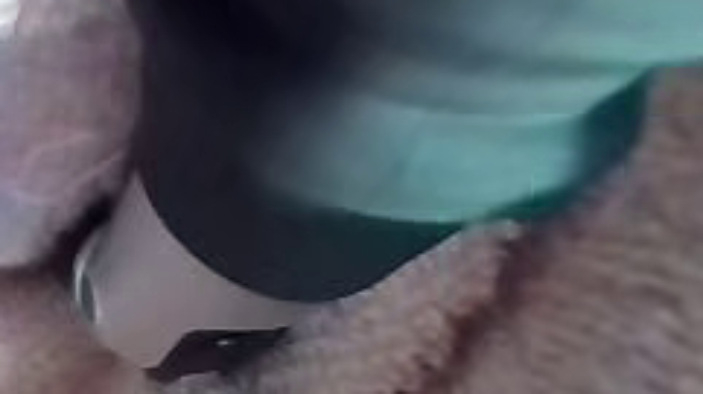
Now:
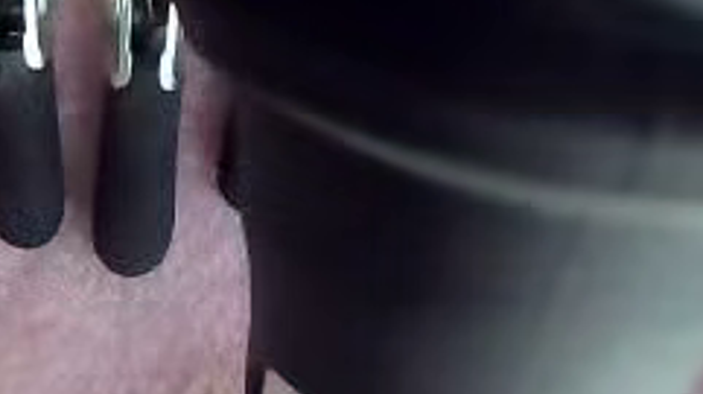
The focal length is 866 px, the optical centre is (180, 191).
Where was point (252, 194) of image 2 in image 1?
on the gripper
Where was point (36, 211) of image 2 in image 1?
moved
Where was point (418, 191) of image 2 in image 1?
on the gripper
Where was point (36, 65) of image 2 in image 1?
moved
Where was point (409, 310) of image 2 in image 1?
on the gripper
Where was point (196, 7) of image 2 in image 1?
on the gripper
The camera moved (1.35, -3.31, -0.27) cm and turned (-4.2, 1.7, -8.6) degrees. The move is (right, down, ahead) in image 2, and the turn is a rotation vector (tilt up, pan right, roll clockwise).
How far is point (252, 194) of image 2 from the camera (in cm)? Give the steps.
Match in image 1: it moves with the camera, so can't triangulate
Depth by eye ≈ 6.1 cm
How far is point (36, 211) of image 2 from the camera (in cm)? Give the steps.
Match in image 1: it moved, so can't triangulate
Depth by eye ≈ 15.1 cm
